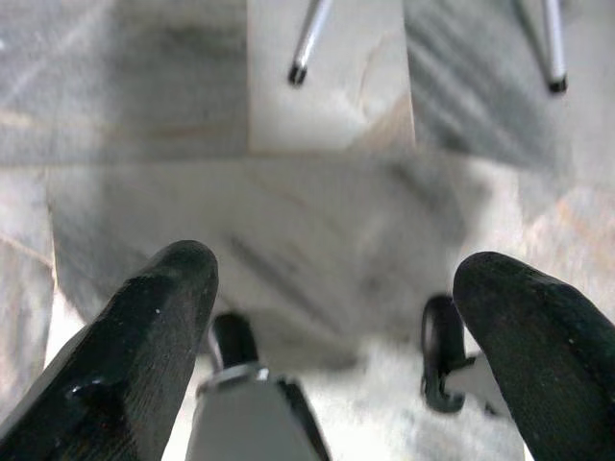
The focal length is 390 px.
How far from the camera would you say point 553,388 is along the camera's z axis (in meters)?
0.066

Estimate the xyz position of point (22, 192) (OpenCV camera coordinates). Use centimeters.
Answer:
(-45.0, -6.4, 59.9)

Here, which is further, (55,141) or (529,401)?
(55,141)

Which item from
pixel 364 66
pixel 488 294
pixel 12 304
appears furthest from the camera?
pixel 364 66

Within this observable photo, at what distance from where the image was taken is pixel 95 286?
1.963 feet

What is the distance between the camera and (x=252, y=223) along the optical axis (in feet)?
2.064

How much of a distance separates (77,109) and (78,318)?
1.097 feet

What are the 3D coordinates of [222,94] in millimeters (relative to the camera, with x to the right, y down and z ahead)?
(-149, -232, 646)

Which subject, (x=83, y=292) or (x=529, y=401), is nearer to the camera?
(x=529, y=401)

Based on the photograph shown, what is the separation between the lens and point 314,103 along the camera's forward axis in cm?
66.6

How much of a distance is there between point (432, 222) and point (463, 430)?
351mm

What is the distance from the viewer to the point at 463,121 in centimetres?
70.3

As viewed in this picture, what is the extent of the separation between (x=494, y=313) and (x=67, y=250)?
663mm

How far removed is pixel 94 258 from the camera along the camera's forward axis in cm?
60.2

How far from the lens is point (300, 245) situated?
0.636 metres

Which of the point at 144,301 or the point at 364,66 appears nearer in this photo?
the point at 144,301

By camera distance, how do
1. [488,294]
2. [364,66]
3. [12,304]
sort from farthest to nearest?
[364,66] > [12,304] > [488,294]

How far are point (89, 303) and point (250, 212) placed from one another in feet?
0.925

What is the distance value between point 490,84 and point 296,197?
0.426m

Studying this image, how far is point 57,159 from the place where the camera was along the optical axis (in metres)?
0.611

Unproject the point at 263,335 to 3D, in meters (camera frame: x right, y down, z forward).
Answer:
(-0.076, 0.161, 0.615)

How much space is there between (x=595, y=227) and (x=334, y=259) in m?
0.502

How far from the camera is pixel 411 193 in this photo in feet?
2.204
